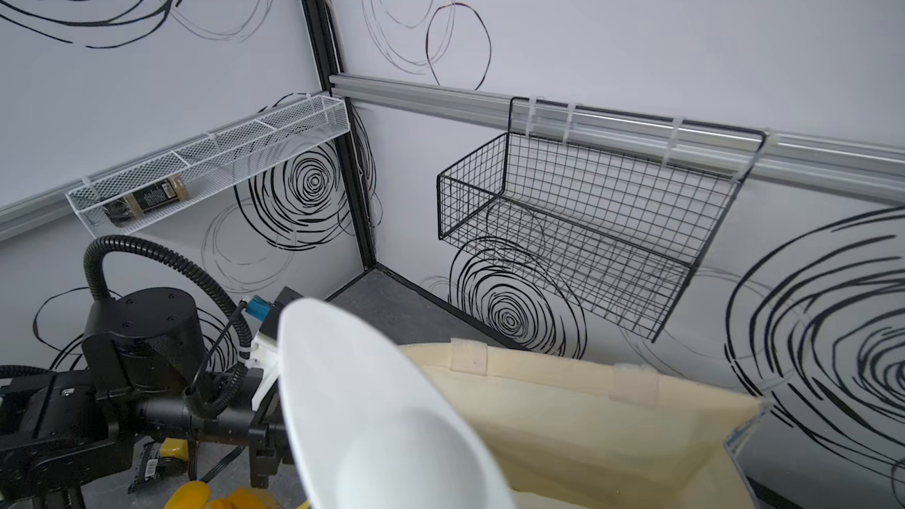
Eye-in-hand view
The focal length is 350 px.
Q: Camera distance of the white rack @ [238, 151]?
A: The white rack @ [238, 151] lies at roughly 60.5 cm from the camera.
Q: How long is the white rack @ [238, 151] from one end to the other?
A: The real-world length of the white rack @ [238, 151] comes to approximately 44.3 cm.
